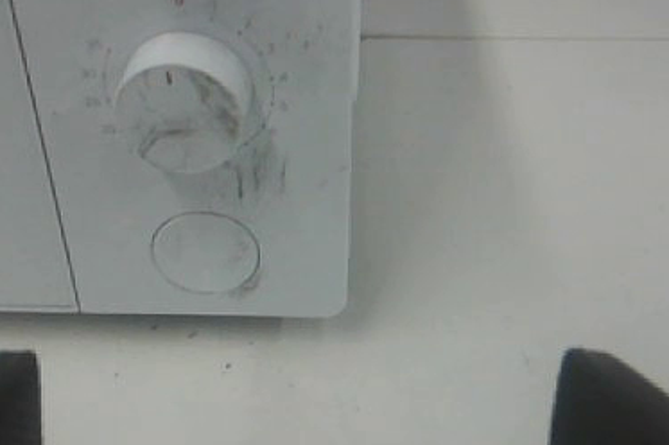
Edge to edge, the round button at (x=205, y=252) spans 35 millimetres.
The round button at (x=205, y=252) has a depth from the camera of 294 millimetres.
